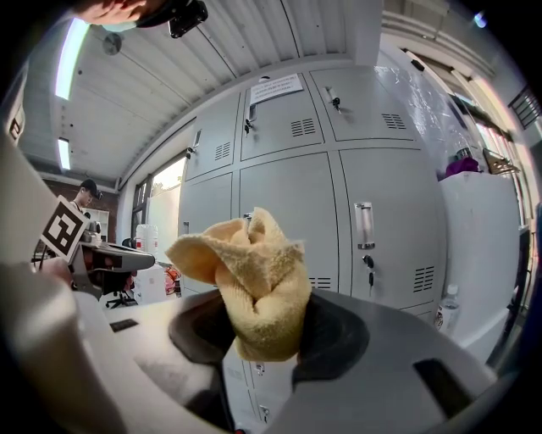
The distance from the camera to the spot at (245,108) comes out to 422 mm.
Checking the spot at (298,231) against the spot at (245,319), the one with less depth is the spot at (245,319).
The distance between the lens and the spot at (336,169) is 289 mm.
In the real scene, the spot at (336,169) and the spot at (245,319) are separated by 344 mm, point to point.
When the spot at (229,183) and the spot at (365,188) are compared by distance to the camera, the closer is the spot at (365,188).
The depth of the spot at (200,180) is 444 mm.
